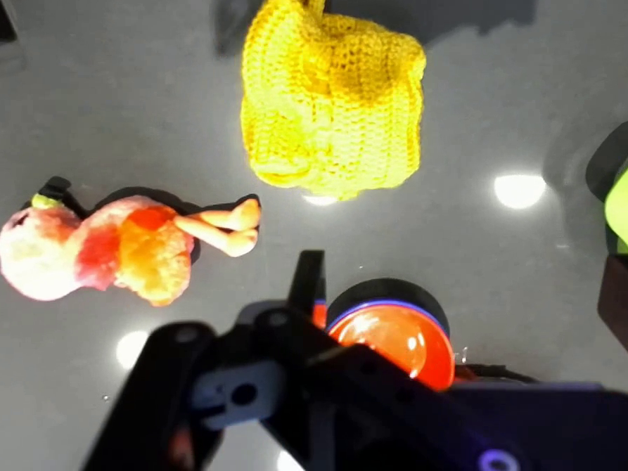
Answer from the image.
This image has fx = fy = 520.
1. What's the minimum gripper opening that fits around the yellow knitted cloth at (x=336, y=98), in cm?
About 15.9cm, judging by the image.
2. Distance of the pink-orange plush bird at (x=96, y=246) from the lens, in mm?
About 442mm from the camera.
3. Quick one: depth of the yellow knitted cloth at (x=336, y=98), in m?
Maybe 0.434m.
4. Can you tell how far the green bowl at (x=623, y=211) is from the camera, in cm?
It's about 44.4cm away.
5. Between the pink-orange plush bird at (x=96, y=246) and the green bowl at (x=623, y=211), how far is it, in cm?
Around 45.3cm.
